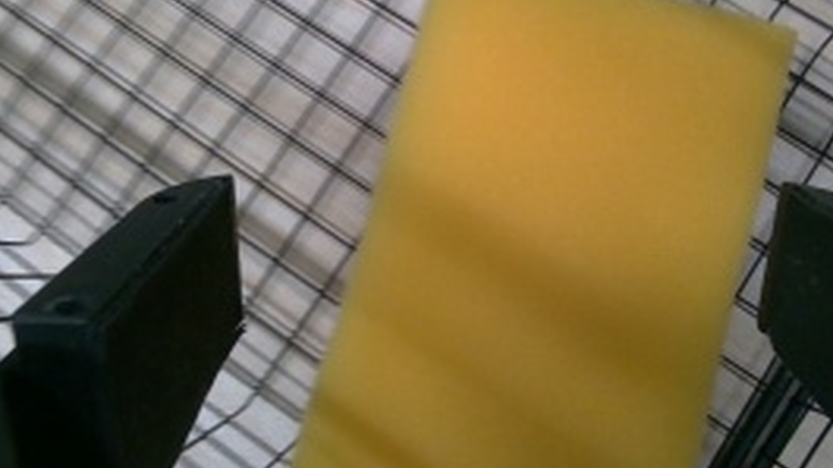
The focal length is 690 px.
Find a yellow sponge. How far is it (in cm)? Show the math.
Position in the image: (504, 422)
Endpoints: (373, 222), (724, 310)
Size in pixels = √((724 − 373)² + (310 − 222)²) = 362 px
Actual size ≈ 6.5 cm
Distance from the camera = focal length × actual size ÷ size in pixels = 690 × 6.5 ÷ 362 = 12.4 cm
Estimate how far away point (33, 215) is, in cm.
16.6
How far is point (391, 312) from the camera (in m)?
0.125
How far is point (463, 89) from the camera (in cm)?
13.0
